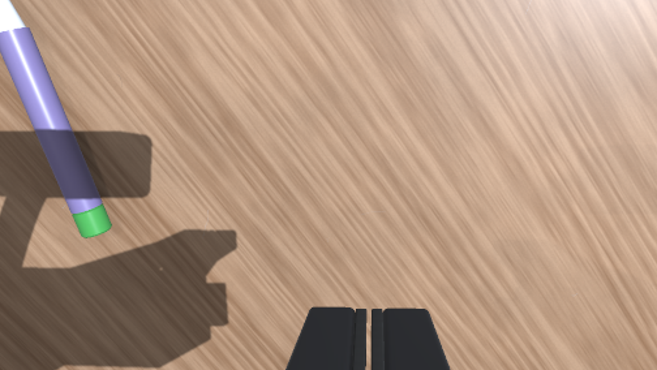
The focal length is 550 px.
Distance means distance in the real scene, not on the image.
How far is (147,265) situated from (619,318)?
25.1 centimetres

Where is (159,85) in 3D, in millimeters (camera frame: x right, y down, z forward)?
(-80, -47, 265)

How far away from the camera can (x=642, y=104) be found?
246 millimetres

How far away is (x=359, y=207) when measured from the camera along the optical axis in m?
0.274

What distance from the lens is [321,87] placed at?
25.8cm

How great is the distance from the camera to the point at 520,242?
271 millimetres

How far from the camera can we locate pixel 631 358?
0.285 meters

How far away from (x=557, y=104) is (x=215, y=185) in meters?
0.169

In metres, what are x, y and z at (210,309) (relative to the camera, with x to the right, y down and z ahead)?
(-0.064, 0.068, 0.300)

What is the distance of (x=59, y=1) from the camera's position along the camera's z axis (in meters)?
0.258

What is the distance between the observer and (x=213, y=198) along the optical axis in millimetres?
280

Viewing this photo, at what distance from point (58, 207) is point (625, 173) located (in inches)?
11.18

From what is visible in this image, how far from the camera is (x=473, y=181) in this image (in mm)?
264

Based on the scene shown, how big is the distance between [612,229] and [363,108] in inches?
5.41
